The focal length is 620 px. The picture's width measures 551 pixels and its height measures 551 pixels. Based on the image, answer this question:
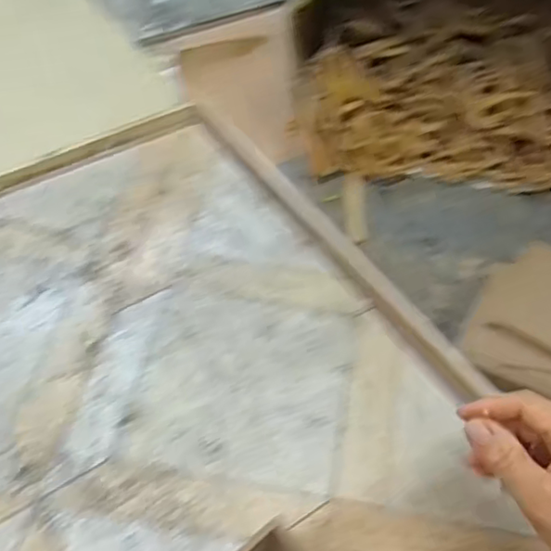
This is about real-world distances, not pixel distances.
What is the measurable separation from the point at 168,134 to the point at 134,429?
33.3cm

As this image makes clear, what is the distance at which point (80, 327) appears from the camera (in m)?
0.508

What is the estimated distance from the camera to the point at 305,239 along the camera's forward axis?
1.871ft

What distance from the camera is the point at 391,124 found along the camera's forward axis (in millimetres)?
622

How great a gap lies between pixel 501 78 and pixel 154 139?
13.63 inches

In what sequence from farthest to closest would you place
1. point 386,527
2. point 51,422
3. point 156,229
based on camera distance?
1. point 156,229
2. point 51,422
3. point 386,527

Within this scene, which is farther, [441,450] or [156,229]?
[156,229]

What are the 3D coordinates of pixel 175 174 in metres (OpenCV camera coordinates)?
(-0.099, -0.099, 0.630)

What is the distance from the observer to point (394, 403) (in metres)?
0.471

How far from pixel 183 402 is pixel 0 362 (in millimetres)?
151

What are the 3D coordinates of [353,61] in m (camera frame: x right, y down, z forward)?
(0.075, -0.201, 0.604)

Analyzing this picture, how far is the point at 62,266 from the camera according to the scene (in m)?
0.547

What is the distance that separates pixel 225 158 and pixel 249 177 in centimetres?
3.9

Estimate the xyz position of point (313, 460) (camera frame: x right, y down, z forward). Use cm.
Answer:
(2.7, 13.5, 43.7)

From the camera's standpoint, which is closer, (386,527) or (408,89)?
(386,527)

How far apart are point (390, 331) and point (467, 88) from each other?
0.257 m

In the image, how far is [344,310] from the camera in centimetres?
52.3

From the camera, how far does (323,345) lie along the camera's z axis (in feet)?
1.639

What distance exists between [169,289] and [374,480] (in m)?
0.232

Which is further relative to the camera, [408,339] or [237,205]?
[237,205]

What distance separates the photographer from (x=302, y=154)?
0.606 m

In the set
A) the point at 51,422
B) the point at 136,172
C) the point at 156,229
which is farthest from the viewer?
the point at 136,172

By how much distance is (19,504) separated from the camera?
16.40 inches
